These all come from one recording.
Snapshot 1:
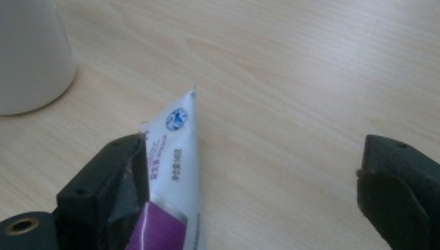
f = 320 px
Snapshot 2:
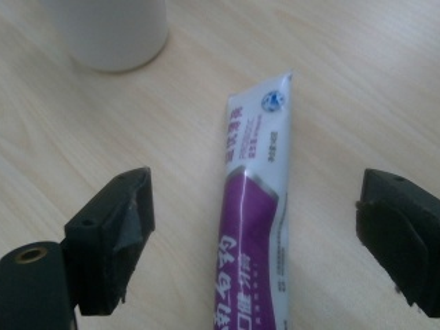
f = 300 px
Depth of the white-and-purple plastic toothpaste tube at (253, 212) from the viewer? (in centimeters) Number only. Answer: 13.4
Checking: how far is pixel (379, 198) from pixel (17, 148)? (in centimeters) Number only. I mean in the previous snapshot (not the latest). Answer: 18.9
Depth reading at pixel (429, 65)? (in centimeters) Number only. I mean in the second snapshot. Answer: 20.7
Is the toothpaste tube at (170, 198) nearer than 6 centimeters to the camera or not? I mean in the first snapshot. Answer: no
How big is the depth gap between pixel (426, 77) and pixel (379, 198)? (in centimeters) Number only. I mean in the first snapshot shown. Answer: 14.5
